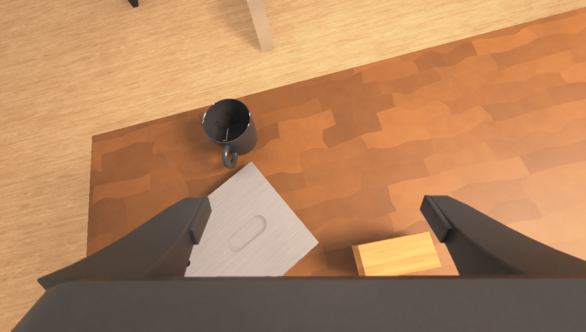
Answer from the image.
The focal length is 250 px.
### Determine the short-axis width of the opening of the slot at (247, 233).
1 inch.

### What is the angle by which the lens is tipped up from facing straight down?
19 deg.

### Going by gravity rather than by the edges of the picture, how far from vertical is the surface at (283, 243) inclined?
90 deg.

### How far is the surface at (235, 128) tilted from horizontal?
2 deg.

